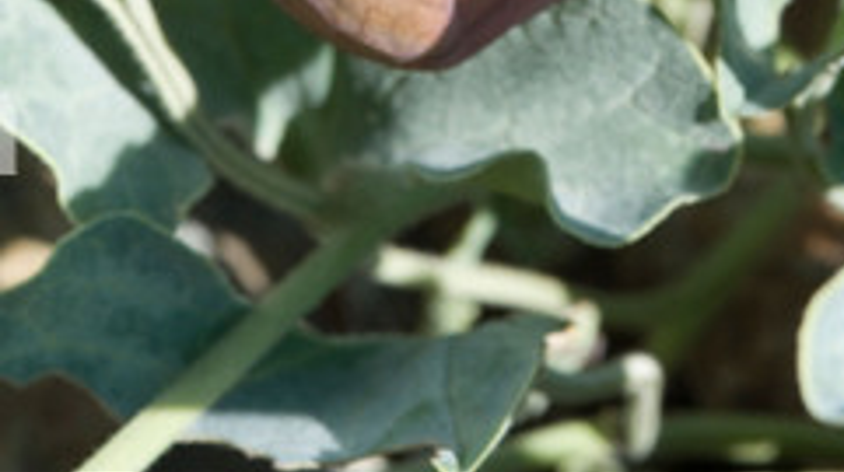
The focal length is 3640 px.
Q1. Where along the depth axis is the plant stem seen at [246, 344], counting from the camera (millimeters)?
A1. The plant stem seen at [246, 344] sits about 299 mm away.

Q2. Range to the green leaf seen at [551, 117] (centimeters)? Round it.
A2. Close to 30 cm.

